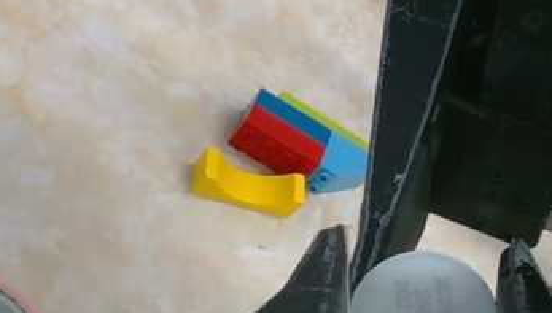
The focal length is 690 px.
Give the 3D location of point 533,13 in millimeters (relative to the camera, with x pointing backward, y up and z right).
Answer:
(-174, 38, 68)

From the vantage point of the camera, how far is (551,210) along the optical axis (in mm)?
204

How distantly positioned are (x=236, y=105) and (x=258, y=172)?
61 mm

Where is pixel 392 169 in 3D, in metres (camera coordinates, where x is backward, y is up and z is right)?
(-0.182, -0.003, 0.031)

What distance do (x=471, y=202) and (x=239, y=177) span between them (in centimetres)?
30.6

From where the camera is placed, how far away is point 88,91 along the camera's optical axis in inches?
19.85

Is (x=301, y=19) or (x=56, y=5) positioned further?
(x=301, y=19)

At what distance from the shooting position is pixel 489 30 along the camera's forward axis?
0.631ft

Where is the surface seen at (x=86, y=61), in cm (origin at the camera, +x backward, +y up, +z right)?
(-51.6, 6.6, -12.6)

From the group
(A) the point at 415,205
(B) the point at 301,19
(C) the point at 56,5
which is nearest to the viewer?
(A) the point at 415,205

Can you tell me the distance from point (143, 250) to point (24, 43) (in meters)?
0.162

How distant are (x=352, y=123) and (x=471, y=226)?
0.395m

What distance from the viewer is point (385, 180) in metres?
0.183

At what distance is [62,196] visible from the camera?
1.498ft

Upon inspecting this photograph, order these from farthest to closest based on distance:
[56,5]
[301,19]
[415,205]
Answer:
[301,19] > [56,5] > [415,205]

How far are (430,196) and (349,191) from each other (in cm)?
34.7

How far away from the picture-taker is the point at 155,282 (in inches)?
17.80

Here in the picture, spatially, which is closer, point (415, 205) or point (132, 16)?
point (415, 205)

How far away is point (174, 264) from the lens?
1.522ft

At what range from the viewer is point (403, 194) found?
18.2cm

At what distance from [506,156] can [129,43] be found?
0.392 m

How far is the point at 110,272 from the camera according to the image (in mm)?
443
